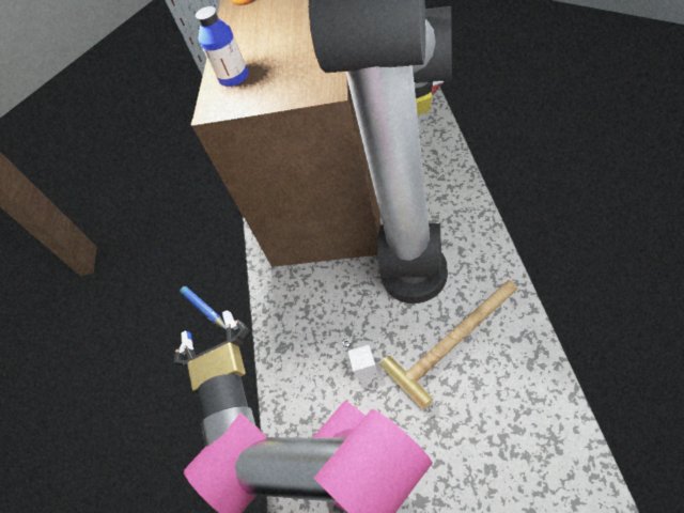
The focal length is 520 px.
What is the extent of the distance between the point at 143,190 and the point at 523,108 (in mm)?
1981

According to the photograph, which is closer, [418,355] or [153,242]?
[418,355]

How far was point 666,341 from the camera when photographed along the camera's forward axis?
70.37 inches

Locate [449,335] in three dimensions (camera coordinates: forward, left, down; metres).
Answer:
(0.944, -0.196, 0.143)

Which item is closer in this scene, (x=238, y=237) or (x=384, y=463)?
(x=384, y=463)

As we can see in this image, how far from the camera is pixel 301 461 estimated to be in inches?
25.53

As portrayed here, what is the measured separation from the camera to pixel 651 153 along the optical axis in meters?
2.24

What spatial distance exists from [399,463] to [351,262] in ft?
1.83

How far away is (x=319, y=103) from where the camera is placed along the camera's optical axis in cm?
77.2

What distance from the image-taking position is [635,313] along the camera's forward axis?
1.86 meters

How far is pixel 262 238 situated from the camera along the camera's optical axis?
1.05m

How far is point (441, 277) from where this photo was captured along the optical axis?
3.283 feet

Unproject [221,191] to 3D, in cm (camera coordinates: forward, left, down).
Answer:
(261.3, 60.8, -32.7)

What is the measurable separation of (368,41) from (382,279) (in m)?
0.57

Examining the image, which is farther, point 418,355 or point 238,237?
point 238,237

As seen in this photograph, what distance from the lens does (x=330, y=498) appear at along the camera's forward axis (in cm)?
63.3

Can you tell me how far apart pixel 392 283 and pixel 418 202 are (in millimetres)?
255
